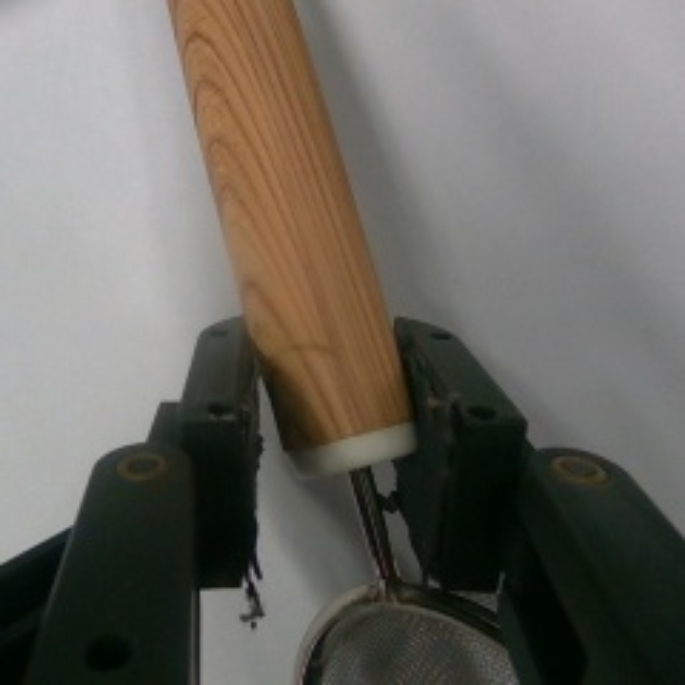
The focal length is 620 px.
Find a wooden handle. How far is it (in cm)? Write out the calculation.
Position in the image: (278, 175)
Edges: (225, 244), (355, 210)
Apparent span = √((355 − 225)² + (244 − 210)²) = 134 px
Physical span ≈ 2.1 cm
Distance from the camera = focal length × physical span / apparent span = 620 × 2.1 / 134 = 9.7 cm
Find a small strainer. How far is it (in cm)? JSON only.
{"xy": [398, 635], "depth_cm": 9.1}
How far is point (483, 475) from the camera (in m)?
0.076
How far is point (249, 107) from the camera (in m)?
0.095
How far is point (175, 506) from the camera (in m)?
0.066
